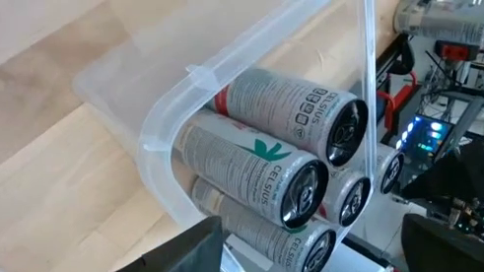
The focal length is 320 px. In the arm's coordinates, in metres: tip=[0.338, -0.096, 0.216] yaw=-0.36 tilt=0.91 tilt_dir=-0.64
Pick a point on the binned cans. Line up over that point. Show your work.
Binned cans: at (292, 187)
Where the gripper would land: (56, 94)
Gap right in the image ≈ 0.075 m
Gap up in the image ≈ -0.053 m
Image right, in the arm's axes = (cos(yaw), sin(yaw)) = (cos(-0.36), sin(-0.36)) = (0.936, -0.352)
Image up, in the arm's axes = (-sin(yaw), cos(yaw)) = (0.352, 0.936)
Move = gap right * image right + gap up * image up = 0.075 * (0.936, -0.352) + (-0.053) * (0.352, 0.936) = (0.052, -0.076) m
New position = tip + move = (0.338, -0.096) + (0.052, -0.076) = (0.390, -0.172) m
Length of the move = sqrt(0.052^2 + (-0.076)^2) = 0.092 m
Lined up already (within 0.02 m)? 0.092 >= 0.02, so no
